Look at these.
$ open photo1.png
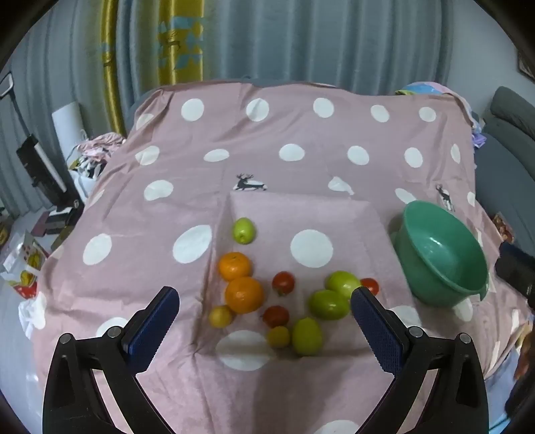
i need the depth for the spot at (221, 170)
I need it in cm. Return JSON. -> {"value_cm": 46.7}
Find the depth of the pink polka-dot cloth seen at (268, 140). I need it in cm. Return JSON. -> {"value_cm": 54.5}
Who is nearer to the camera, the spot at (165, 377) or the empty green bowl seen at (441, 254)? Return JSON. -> {"value": "spot at (165, 377)"}
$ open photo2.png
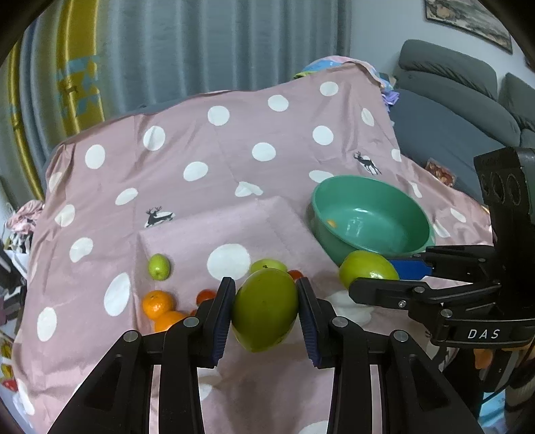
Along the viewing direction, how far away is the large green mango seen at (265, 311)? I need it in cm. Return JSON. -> {"value_cm": 8.9}
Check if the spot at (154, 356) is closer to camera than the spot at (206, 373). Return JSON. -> {"value": true}
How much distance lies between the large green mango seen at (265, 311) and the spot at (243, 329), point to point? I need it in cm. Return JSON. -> {"value_cm": 1.5}
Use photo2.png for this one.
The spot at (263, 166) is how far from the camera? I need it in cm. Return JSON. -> {"value_cm": 54.4}
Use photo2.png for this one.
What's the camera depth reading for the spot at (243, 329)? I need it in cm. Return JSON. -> {"value_cm": 8.9}
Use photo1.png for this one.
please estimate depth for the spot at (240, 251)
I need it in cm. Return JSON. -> {"value_cm": 31.2}
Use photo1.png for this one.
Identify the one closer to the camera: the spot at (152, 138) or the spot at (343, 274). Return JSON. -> {"value": "spot at (343, 274)"}
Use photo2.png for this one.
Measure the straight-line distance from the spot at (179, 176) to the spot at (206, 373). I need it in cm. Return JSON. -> {"value_cm": 46.7}
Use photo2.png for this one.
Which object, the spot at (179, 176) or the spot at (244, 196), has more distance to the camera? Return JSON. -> {"value": "spot at (179, 176)"}
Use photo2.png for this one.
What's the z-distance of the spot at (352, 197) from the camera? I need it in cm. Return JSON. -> {"value_cm": 38.7}
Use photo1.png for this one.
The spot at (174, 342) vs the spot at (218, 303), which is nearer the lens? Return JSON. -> {"value": "spot at (174, 342)"}
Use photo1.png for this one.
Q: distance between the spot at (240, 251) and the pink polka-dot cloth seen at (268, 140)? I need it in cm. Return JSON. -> {"value_cm": 36.8}
